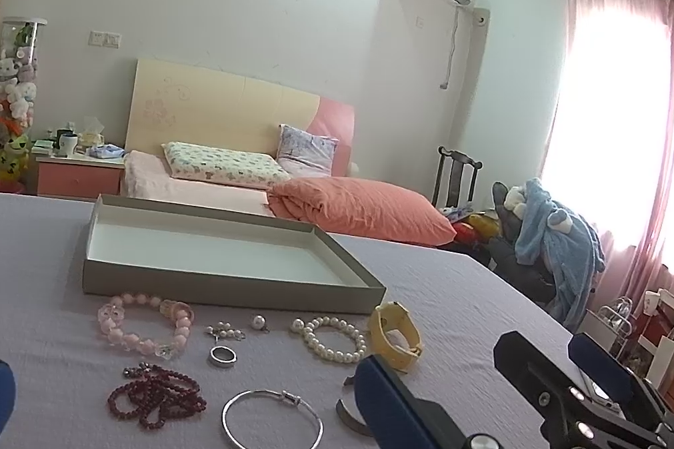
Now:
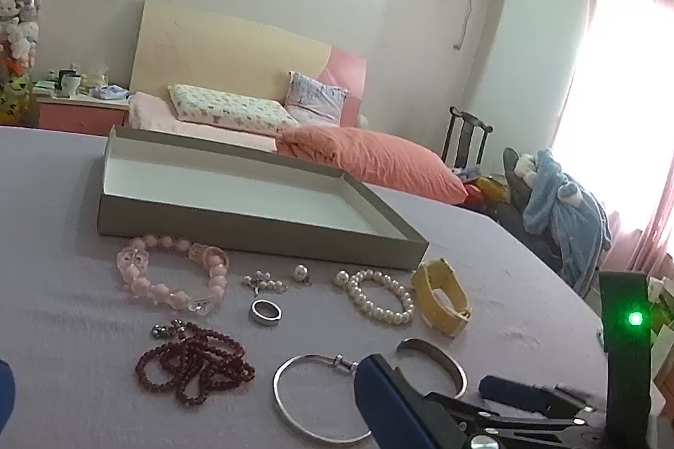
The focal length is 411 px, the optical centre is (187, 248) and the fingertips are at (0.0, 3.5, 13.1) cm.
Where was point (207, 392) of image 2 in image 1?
[165, 419]
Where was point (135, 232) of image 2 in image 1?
[114, 291]
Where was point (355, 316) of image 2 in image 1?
[307, 357]
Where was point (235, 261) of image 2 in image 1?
[200, 314]
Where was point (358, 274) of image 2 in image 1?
[314, 320]
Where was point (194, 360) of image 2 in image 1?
[156, 394]
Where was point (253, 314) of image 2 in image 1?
[210, 358]
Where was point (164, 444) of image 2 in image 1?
out of view
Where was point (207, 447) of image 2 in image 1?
out of view
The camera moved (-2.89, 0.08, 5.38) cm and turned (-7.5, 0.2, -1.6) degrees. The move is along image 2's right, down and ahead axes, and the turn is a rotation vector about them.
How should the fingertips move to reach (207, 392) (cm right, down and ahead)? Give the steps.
Match in image 1: (165, 419)
Lens distortion: too large to triangulate
Depth by eye ≈ 20.9 cm
Right of the camera ≈ 1.1 cm
Down from the camera ≈ 7.7 cm
From the fingertips = (right, down, depth) - fingertips = (1.1, 7.7, 20.9) - (0.0, 3.5, 13.1) = (1.1, 4.2, 7.8) cm
Would closing now pinch that exact spot? no
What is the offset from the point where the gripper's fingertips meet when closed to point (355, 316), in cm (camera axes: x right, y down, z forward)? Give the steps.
Match in image 1: (307, 357)
Lens distortion: too large to triangulate
Depth by eye ≈ 29.9 cm
Right of the camera ≈ 13.1 cm
Down from the camera ≈ 5.3 cm
From the fingertips = (right, down, depth) - fingertips = (13.1, 5.3, 29.9) - (0.0, 3.5, 13.1) = (13.1, 1.8, 16.8) cm
Would closing now pinch that exact spot? no
